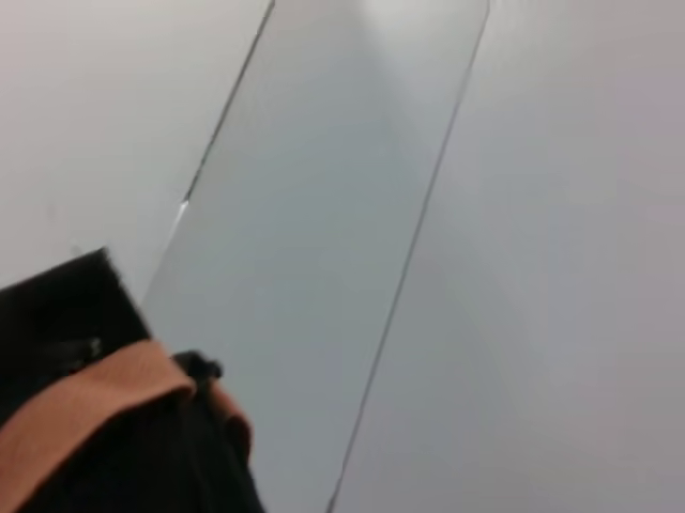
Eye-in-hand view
Of the spot at pixel column 507, row 406 and the spot at pixel column 82, row 158, the one with the larger depth is the spot at pixel column 82, row 158.
Of the spot at pixel column 445, row 258 and the spot at pixel column 15, row 250, the one with the larger depth is the spot at pixel column 15, row 250.
The estimated distance from the spot at pixel column 480, row 172 to the spot at pixel column 383, row 220 is 11.1 centimeters.
Seen from the camera, the spot at pixel column 480, row 172 lies at a depth of 64.0 centimeters.
The camera sees the spot at pixel column 442, row 109 at a depth of 70.7 centimeters.
The range from the camera to the spot at pixel column 383, row 220 is 68.1 centimeters.
Taking depth into account, the spot at pixel column 15, row 250 and the spot at pixel column 507, row 406 are 54.9 centimeters apart.
In the real scene, the spot at pixel column 82, row 158 and the spot at pixel column 445, row 258 are separated by 45.2 centimeters, point to point.
